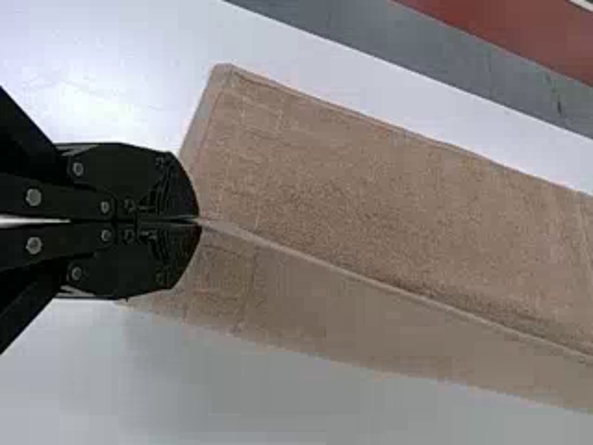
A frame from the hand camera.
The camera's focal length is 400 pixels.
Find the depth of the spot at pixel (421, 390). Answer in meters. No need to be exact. 0.29 m
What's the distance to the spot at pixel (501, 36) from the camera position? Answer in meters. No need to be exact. 2.05 m
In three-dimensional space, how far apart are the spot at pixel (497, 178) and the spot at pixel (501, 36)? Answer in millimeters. 2119 mm
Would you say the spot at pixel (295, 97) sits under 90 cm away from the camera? Yes
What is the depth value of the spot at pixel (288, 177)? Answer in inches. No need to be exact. 13 in
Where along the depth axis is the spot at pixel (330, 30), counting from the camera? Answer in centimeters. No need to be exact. 168 cm
